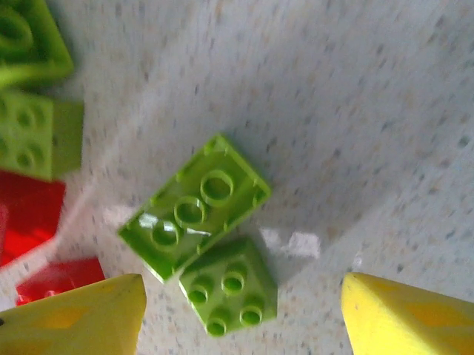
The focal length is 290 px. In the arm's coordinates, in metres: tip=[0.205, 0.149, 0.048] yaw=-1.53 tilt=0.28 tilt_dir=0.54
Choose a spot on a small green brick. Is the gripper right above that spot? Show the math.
Small green brick: at (40, 126)
Going straight down, the gripper lands at: (251, 250)
Offset right in the picture ~ -0.080 m
Offset up in the picture ~ 0.051 m
Picture right, in the arm's axes = (cos(yaw), sin(yaw)) = (cos(-1.53), sin(-1.53)) = (0.041, -0.999)
Picture up, in the arm's axes = (-sin(yaw), cos(yaw)) = (0.999, 0.041)
Move = offset right * picture right + offset up * picture up = -0.080 * (0.041, -0.999) + 0.051 * (0.999, 0.041) = (0.048, 0.082) m
Goal = tip + move = (0.205, 0.149) + (0.048, 0.082) = (0.253, 0.231) m
Distance to move = sqrt(0.048**2 + 0.082**2) = 0.095 m
Lined up (within 0.02 m)? 0.095 >= 0.02, so no
